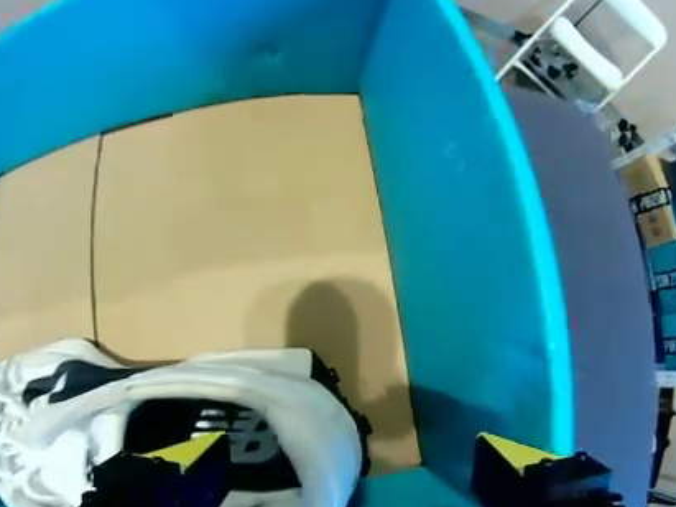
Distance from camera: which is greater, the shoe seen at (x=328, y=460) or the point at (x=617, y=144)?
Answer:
the point at (x=617, y=144)
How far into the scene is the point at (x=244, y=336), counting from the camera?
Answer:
about 8.2 inches
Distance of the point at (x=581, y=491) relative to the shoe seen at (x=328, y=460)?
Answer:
about 2.8 inches
